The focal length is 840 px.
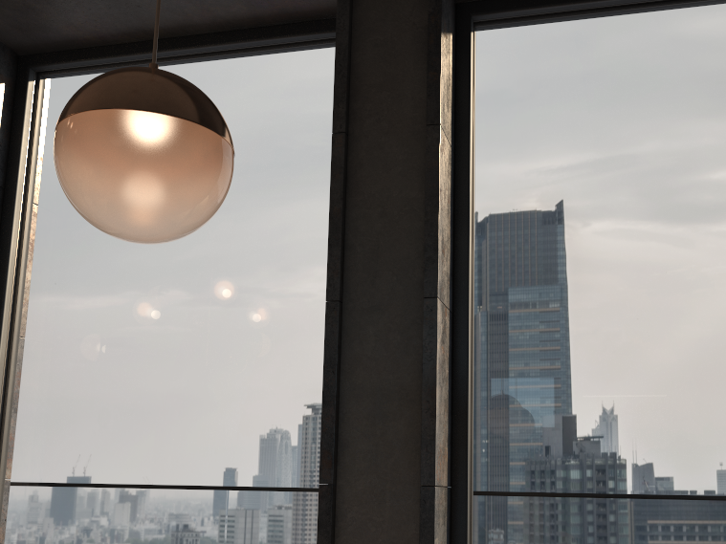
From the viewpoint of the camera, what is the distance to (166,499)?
3131 millimetres

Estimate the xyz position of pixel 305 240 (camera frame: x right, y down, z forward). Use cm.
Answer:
(-22, -12, 324)

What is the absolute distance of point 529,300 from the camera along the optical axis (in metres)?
2.93

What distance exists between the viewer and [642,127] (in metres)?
2.97

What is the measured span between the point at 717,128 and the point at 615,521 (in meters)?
1.38

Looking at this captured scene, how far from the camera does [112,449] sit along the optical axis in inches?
128

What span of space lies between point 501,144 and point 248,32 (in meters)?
1.15

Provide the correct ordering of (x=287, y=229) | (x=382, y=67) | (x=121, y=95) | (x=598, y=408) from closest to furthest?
1. (x=121, y=95)
2. (x=598, y=408)
3. (x=382, y=67)
4. (x=287, y=229)

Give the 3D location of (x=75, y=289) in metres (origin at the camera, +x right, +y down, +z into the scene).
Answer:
(-1.16, 0.07, 3.48)

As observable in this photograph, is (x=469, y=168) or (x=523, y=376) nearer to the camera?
(x=523, y=376)

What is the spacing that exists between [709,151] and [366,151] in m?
1.17

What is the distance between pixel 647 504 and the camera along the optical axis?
8.69 feet

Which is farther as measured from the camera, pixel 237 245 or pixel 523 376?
pixel 237 245

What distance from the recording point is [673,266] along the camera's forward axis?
111 inches

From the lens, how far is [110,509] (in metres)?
3.19

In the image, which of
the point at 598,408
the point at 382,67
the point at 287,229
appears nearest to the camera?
the point at 598,408

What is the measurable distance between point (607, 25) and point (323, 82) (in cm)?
109

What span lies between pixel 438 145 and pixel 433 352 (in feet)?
2.29

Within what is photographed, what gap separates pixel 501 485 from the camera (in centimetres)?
280

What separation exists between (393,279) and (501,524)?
0.90 metres

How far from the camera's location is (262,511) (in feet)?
9.88

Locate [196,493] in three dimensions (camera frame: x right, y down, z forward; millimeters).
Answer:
(-616, 822, 3105)

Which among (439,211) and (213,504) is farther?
(213,504)
